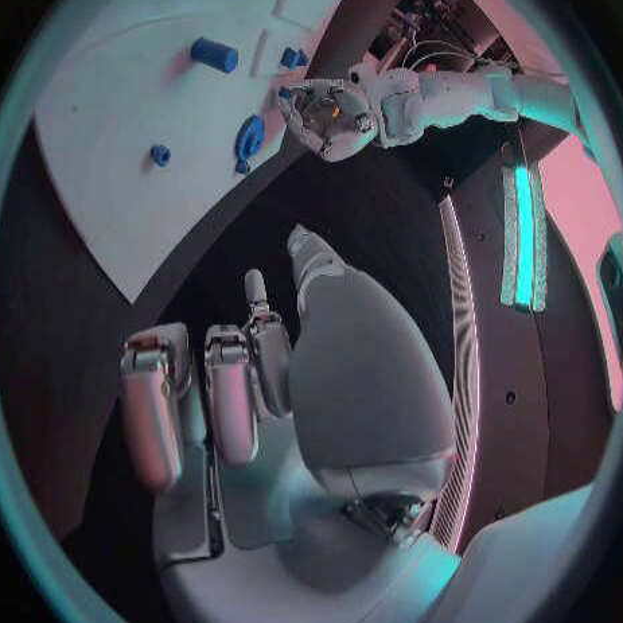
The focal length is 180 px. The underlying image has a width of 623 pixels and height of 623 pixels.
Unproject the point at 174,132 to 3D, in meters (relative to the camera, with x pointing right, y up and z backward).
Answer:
(-0.126, 0.132, -0.106)

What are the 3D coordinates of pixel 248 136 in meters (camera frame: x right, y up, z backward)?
(-0.092, 0.206, -0.210)

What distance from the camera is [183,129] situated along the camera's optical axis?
0.11 meters

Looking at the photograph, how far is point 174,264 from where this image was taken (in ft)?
0.79

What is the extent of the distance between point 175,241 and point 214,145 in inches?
4.66

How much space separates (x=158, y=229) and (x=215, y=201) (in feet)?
0.39

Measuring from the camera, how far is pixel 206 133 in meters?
0.15

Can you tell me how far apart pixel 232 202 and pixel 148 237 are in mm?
224

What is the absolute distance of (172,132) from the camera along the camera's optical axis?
0.342ft

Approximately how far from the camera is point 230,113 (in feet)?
0.52

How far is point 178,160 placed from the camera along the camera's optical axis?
5.23 inches

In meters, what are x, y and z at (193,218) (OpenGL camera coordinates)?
(-0.175, 0.110, -0.221)

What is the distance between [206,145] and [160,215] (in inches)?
3.36

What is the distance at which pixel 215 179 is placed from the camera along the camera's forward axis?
22.0cm

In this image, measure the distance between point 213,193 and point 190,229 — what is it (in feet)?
0.20

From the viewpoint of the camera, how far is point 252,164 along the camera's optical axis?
295 millimetres

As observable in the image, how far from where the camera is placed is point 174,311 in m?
0.29
